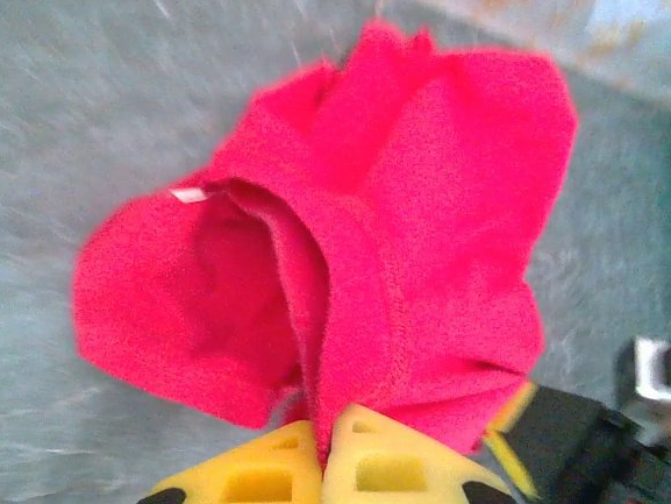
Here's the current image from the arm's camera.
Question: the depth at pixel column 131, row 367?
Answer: The z-distance from the camera to pixel column 131, row 367 is 0.238 meters.

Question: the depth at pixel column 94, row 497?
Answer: The z-distance from the camera to pixel column 94, row 497 is 0.238 meters.

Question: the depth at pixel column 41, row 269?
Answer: The z-distance from the camera to pixel column 41, row 269 is 0.252 meters.

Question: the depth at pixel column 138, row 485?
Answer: The z-distance from the camera to pixel column 138, row 485 is 0.248 meters.

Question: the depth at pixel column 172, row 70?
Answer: The z-distance from the camera to pixel column 172, row 70 is 0.311 meters.

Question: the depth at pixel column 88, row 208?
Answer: The z-distance from the camera to pixel column 88, row 208 is 0.270 meters.

